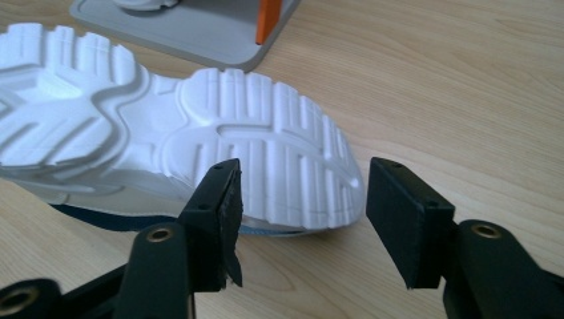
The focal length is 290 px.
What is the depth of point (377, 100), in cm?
24.2
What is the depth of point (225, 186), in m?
0.083
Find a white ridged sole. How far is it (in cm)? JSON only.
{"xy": [116, 134], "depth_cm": 13.7}
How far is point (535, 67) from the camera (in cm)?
23.9
